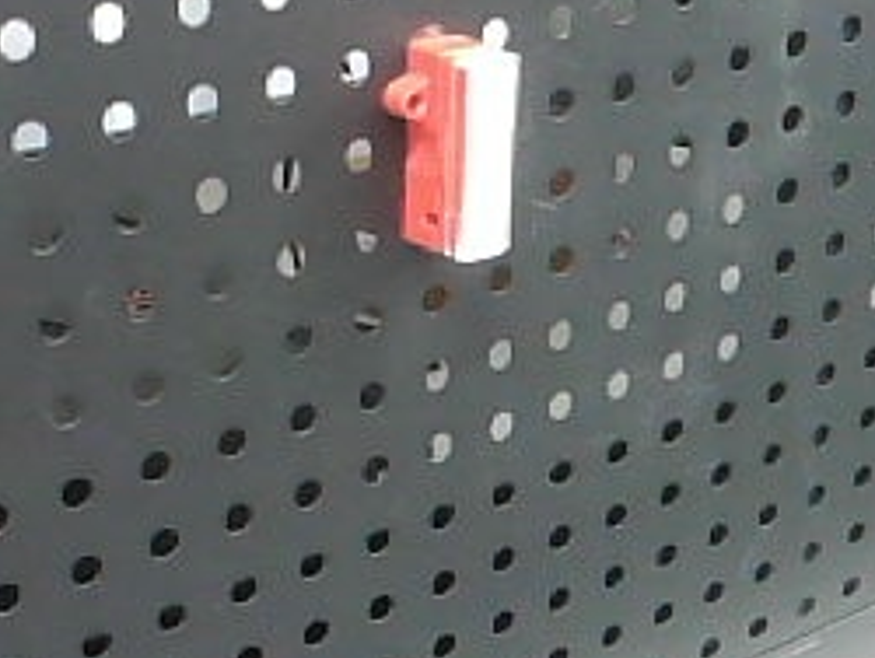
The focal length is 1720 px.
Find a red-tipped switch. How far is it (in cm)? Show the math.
Position in the image: (456, 145)
Opposite edges: (439, 252), (453, 32)
Span in the image = √((453 - 439)² + (252 - 32)²) = 220 px
True span ≈ 3.9 cm
Distance from the camera = focal length · true span / span in the image = 1720 · 3.9 / 220 = 30.5 cm
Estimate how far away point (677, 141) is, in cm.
36.3
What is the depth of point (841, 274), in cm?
39.9
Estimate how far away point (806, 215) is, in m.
0.386
